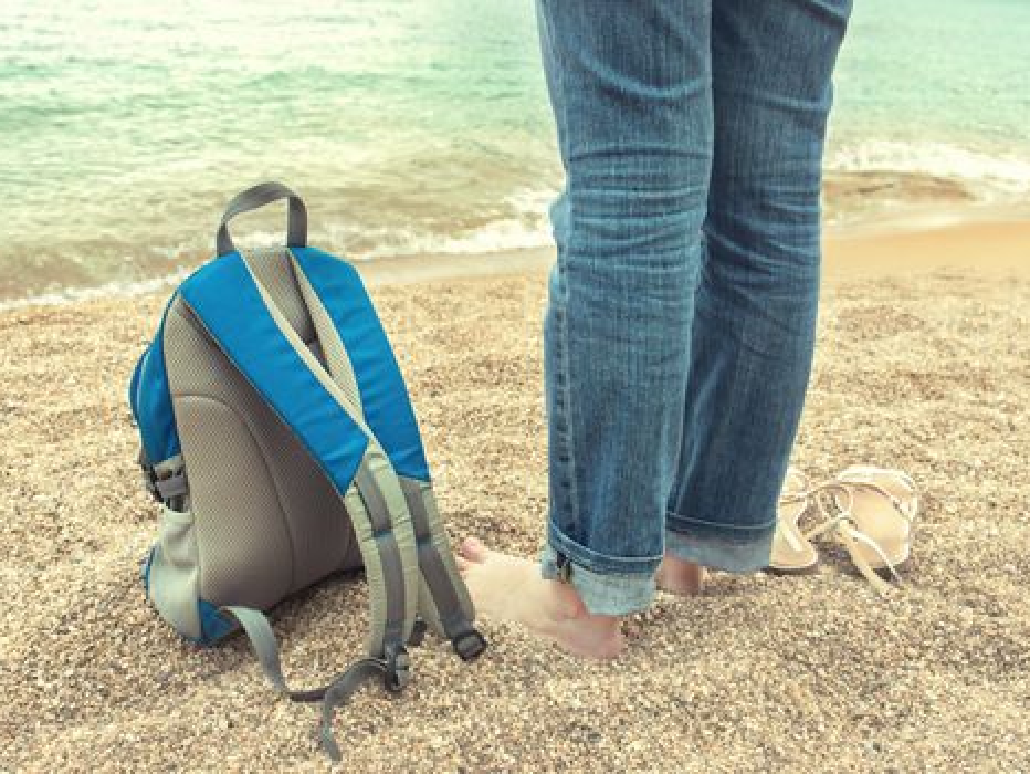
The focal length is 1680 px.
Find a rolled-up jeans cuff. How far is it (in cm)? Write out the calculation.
Position in the image: (602, 584)
Opposite edges: (540, 565), (650, 602)
Size in the image = sqrt((650 - 540)^2 + (602 - 565)^2) = 116 px
Physical size: about 11.7 cm
Distance from the camera = focal length * physical size / size in the image = 1680 * 11.7 / 116 = 169.4 cm
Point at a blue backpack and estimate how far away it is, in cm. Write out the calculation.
Position in the image: (290, 458)
Opposite edges: (228, 206), (334, 755)
Size in the image = sqrt((334 - 228)^2 + (755 - 206)^2) = 559 px
Physical size: about 59.1 cm
Distance from the camera = focal length * physical size / size in the image = 1680 * 59.1 / 559 = 177.6 cm
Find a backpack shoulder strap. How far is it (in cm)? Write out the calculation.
Position in the image: (390, 430)
Opposite edges: (310, 248), (474, 655)
Size in the image = sqrt((474 - 310)^2 + (655 - 248)^2) = 439 px
Physical size: about 47.0 cm
Distance from the camera = focal length * physical size / size in the image = 1680 * 47.0 / 439 = 179.9 cm
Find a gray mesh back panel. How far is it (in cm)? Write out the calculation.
Position in the image: (248, 480)
Opposite edges: (173, 306), (295, 591)
Size in the image = sqrt((295 - 173)^2 + (591 - 306)^2) = 310 px
Physical size: about 33.0 cm
Distance from the camera = focal length * physical size / size in the image = 1680 * 33.0 / 310 = 178.8 cm
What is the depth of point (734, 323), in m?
1.758
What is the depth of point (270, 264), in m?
1.800
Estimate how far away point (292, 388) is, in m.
1.722
